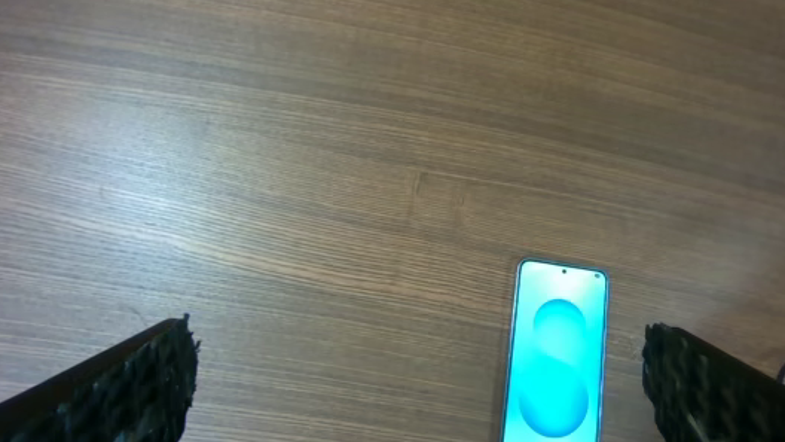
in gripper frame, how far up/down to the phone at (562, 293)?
163 mm down
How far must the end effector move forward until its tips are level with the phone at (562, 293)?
214 mm
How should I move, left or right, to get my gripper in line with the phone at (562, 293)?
Right
